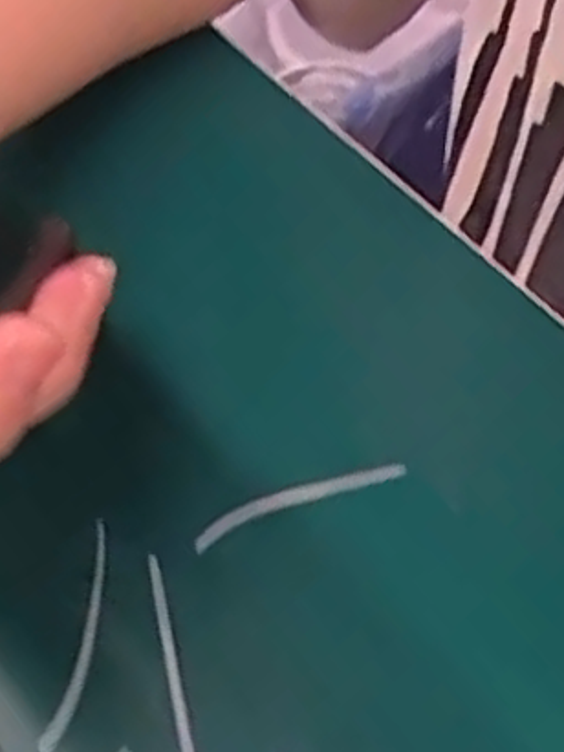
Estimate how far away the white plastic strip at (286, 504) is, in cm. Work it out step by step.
Endpoints: (193, 543), (404, 464)
True size ≈ 5.1 cm
Apparent size = √((404 − 193)² + (543 − 464)²) = 225 px
Focal length ≈ 1160 px
Depth = focal length × true size ÷ apparent size = 1160 × 5.1 ÷ 225 = 26.3 cm
